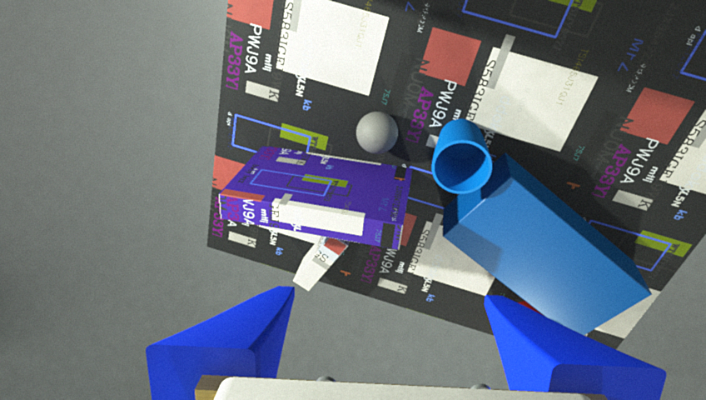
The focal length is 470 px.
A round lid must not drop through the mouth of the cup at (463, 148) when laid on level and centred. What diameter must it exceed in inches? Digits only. 1.8
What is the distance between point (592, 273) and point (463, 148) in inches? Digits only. 6.6
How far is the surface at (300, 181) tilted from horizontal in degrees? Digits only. 90
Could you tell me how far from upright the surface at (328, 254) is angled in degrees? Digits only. 90
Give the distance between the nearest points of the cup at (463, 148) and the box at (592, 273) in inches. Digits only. 0.7
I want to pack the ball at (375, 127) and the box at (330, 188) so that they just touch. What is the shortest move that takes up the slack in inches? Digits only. 0.8
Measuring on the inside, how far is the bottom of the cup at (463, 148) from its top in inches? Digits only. 2.3
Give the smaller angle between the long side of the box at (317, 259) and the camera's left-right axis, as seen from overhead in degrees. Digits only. 56
